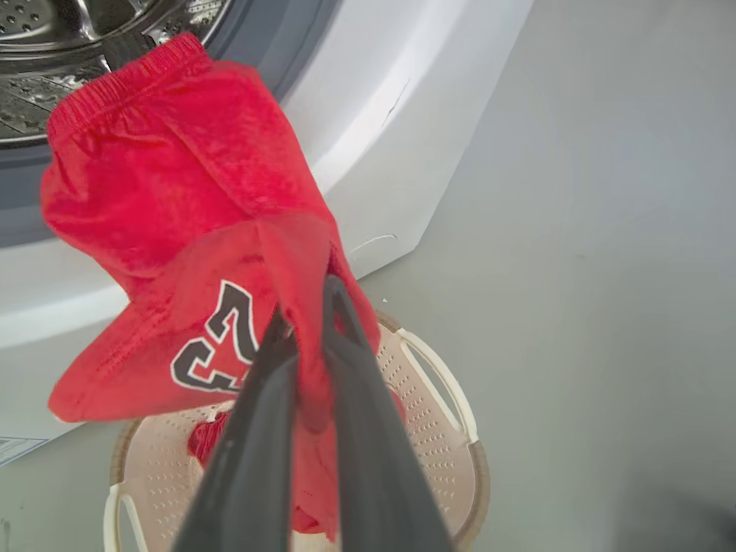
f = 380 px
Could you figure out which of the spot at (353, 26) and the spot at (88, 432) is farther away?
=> The spot at (88, 432) is further.
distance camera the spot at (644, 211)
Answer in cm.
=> It's roughly 67.3 cm from the lens.
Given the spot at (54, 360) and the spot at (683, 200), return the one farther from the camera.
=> The spot at (683, 200) is more distant.
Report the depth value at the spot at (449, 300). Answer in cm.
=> Estimated at 57.8 cm.
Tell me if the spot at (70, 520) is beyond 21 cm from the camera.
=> yes
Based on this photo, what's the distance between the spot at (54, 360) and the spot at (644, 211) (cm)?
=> They're about 83.6 cm apart.
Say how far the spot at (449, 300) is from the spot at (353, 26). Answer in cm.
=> The distance is about 42.5 cm.
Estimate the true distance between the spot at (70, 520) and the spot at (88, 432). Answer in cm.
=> Estimated: 9.8 cm.
